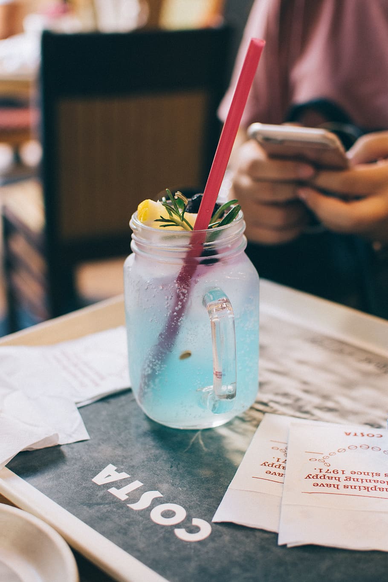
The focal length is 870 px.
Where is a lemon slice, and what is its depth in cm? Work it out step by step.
Location: (157, 212)
Opposite edges: (137, 210), (193, 223)
Size in the image = √((193 − 137)² + (223 − 210)²) = 57 px
Real size ≈ 3.8 cm
Distance from the camera = focal length × real size ÷ size in the image = 870 × 3.8 ÷ 57 = 58.0 cm
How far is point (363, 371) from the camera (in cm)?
67.8
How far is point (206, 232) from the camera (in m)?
0.554
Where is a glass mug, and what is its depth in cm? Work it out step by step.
Location: (192, 323)
Opposite edges: (186, 231), (197, 428)
Size in the image = √((197 − 186)² + (428 − 231)²) = 197 px
Real size ≈ 13.0 cm
Distance from the camera = focal length × real size ÷ size in the image = 870 × 13.0 ÷ 197 = 57.4 cm
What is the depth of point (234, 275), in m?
0.579
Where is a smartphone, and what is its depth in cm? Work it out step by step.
Location: (301, 143)
Opposite edges: (247, 131), (346, 157)
Size in the image = √((346 − 247)² + (157 − 131)²) = 102 px
Real size ≈ 8.6 cm
Distance from the camera = focal length × real size ÷ size in the image = 870 × 8.6 ÷ 102 = 73.4 cm
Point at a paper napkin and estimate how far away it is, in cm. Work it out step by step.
Location: (259, 479)
Opposite edges: (244, 524), (279, 416)
Size in the image = √((279 − 244)² + (524 − 416)²) = 114 px
Real size ≈ 7.1 cm
Distance from the camera = focal length × real size ÷ size in the image = 870 × 7.1 ÷ 114 = 54.2 cm
